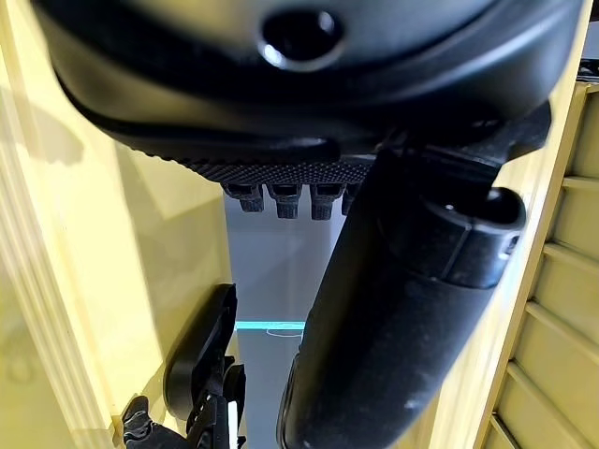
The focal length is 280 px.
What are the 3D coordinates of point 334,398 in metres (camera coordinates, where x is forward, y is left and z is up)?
(0.077, -0.006, -0.044)

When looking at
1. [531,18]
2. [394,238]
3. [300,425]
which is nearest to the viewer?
[531,18]

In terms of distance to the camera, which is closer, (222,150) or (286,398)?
(222,150)

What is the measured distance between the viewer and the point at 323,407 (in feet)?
0.260

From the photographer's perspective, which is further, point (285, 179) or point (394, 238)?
point (285, 179)

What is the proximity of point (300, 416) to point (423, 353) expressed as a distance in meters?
0.045

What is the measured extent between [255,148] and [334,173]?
32mm

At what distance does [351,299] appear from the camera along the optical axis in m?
0.067

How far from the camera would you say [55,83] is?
0.218m

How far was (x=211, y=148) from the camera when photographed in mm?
63

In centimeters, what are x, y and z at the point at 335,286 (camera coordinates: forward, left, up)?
(7.2, -0.6, -1.3)

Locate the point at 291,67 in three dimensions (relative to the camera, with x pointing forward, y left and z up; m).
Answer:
(0.045, 0.003, 0.027)

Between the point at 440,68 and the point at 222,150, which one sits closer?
the point at 440,68

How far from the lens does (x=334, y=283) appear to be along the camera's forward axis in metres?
0.073

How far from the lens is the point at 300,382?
0.085 m

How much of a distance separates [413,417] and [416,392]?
1.1 cm

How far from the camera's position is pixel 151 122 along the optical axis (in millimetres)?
56

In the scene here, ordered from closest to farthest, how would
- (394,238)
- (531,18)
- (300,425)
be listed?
(531,18) < (394,238) < (300,425)

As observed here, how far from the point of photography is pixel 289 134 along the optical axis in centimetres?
5.6

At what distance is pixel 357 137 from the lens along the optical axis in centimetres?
5.7

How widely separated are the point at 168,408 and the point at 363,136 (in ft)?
1.537

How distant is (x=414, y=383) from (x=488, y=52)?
6.8 centimetres
